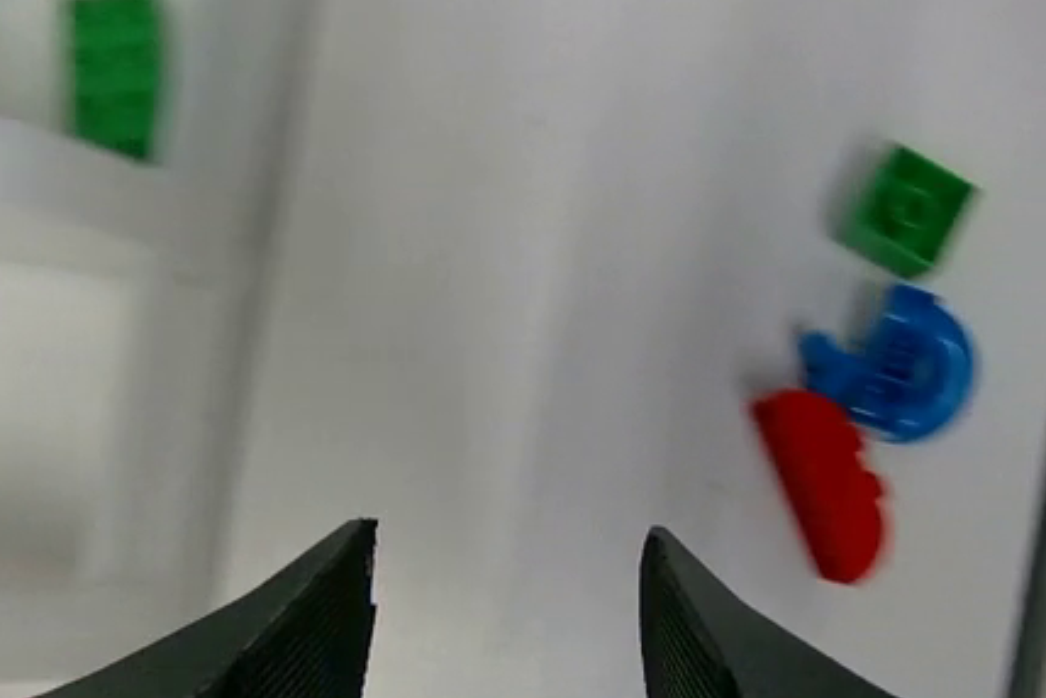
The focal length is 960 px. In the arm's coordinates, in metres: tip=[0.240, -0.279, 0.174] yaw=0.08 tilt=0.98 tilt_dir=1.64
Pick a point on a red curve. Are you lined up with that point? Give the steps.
Red curve: at (820, 482)
Where the gripper would land if lowered vertically: (518, 533)
Gap right in the image ≈ 0.093 m
Gap up in the image ≈ 0.017 m
Image right, in the arm's axes = (cos(yaw), sin(yaw)) = (cos(0.08), sin(0.08)) = (0.997, 0.080)
Image up, in the arm's axes = (-sin(yaw), cos(yaw)) = (-0.080, 0.997)
Move = gap right × image right + gap up × image up = 0.093 × (0.997, 0.080) + 0.017 × (-0.080, 0.997) = (0.091, 0.024) m
New position = tip + move = (0.240, -0.279) + (0.091, 0.024) = (0.331, -0.255) m
Length of the move = √(0.091² + 0.024²) = 0.094 m
Lined up (within 0.02 m)? 0.094 ≥ 0.02, so no
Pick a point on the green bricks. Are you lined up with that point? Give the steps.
Green bricks: at (118, 71)
Where the gripper would land if lowered vertically: (518, 533)
Gap right in the image ≈ -0.133 m
Gap up in the image ≈ 0.148 m
Image right, in the arm's axes = (cos(yaw), sin(yaw)) = (cos(0.08), sin(0.08)) = (0.997, 0.080)
Image up, in the arm's axes = (-sin(yaw), cos(yaw)) = (-0.080, 0.997)
Move = gap right × image right + gap up × image up = -0.133 × (0.997, 0.080) + 0.148 × (-0.080, 0.997) = (-0.144, 0.137) m
New position = tip + move = (0.240, -0.279) + (-0.144, 0.137) = (0.096, -0.142) m
Length of the move = √((-0.144)² + 0.137²) = 0.199 m
Lined up (within 0.02 m)? 0.199 ≥ 0.02, so no
